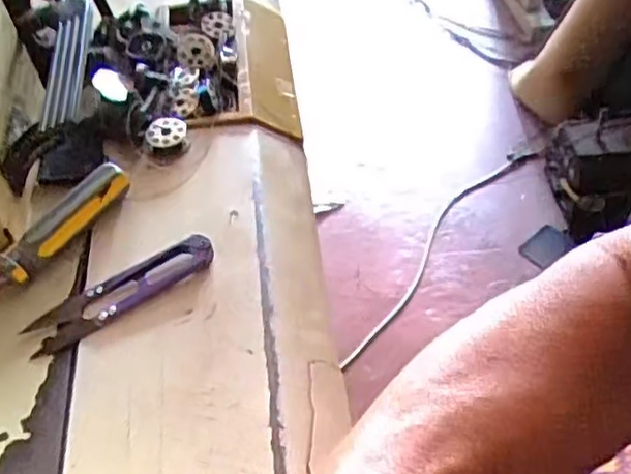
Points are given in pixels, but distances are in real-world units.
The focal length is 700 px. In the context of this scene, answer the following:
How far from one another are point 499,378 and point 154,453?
5.92 inches

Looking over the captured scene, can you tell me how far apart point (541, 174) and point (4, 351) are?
48.89 inches

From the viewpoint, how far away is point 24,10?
0.440 m

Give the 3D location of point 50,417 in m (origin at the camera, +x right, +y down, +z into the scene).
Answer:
(-0.122, 0.083, 0.320)

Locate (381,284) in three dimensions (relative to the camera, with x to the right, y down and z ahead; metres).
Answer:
(0.121, 0.087, 1.305)

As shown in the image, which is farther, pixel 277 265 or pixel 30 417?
pixel 277 265

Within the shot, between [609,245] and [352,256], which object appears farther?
[352,256]

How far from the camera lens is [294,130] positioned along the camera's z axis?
46.6 cm

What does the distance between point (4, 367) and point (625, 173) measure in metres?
1.230

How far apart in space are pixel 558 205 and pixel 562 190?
39 mm

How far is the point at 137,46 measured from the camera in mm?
483

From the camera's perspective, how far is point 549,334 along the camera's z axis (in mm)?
265

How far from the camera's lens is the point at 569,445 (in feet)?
0.873

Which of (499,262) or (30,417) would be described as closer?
(30,417)

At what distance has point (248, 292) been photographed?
0.361 meters

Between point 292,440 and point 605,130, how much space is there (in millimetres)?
1134

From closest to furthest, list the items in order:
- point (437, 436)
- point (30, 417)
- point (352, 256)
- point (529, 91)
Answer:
1. point (437, 436)
2. point (30, 417)
3. point (352, 256)
4. point (529, 91)

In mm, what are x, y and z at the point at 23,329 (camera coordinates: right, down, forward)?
(-147, 46, 349)

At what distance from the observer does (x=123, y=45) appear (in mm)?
483

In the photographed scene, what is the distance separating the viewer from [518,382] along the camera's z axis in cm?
25.6

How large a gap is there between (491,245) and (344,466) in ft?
3.867

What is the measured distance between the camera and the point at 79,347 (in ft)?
1.121

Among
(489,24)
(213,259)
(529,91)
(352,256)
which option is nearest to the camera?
(213,259)
